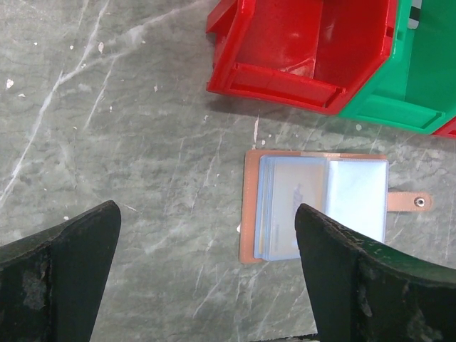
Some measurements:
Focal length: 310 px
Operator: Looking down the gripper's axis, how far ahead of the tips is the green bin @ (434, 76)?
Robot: Roughly 18.9 cm
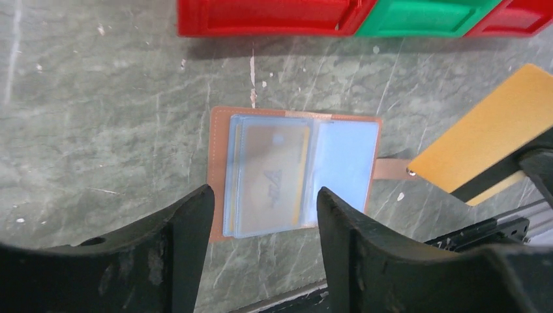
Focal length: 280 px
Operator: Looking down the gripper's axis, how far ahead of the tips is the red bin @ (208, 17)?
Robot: Roughly 7.0 cm
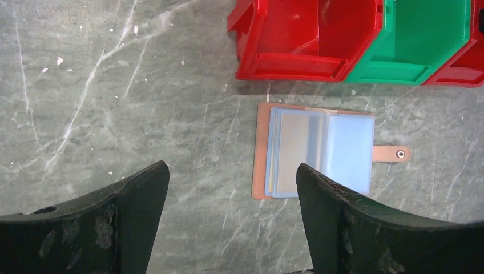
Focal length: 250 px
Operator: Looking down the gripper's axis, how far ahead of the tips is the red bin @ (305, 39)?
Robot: Roughly 18.0 cm
